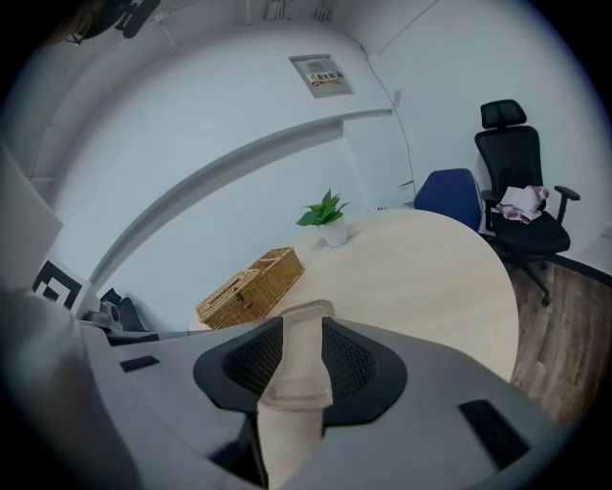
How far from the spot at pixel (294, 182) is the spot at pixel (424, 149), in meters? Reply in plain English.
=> The segment joining the spot at pixel (424, 149) and the spot at pixel (294, 182) has a length of 1.239 m.
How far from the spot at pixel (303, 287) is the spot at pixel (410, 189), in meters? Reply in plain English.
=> The segment joining the spot at pixel (410, 189) and the spot at pixel (303, 287) has a length of 1.520 m.
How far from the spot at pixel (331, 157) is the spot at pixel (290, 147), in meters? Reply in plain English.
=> The segment joining the spot at pixel (290, 147) and the spot at pixel (331, 157) has a length of 0.354 m.
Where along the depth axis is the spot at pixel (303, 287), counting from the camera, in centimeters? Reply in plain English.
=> Relative to the camera, the spot at pixel (303, 287) sits at a depth of 36.5 cm.
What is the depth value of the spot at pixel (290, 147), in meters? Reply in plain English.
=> The z-distance from the camera to the spot at pixel (290, 147) is 1.019 m.
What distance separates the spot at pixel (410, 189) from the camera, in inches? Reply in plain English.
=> Relative to the camera, the spot at pixel (410, 189) sits at a depth of 47.7 in.
